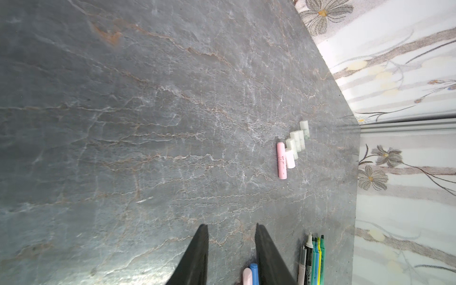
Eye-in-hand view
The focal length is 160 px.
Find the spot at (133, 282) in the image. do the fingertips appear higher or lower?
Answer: The fingertips are higher in the image.
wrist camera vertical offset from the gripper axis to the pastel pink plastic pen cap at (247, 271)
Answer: 15.6 centimetres down relative to the gripper axis.
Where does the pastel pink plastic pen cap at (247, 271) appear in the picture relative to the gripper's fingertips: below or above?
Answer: In the picture, the pastel pink plastic pen cap at (247, 271) is below the gripper's fingertips.
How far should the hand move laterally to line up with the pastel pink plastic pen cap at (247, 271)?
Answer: I'd say 2.1 centimetres to the right.
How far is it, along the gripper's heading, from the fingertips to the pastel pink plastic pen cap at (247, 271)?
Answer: 5.7 centimetres more.
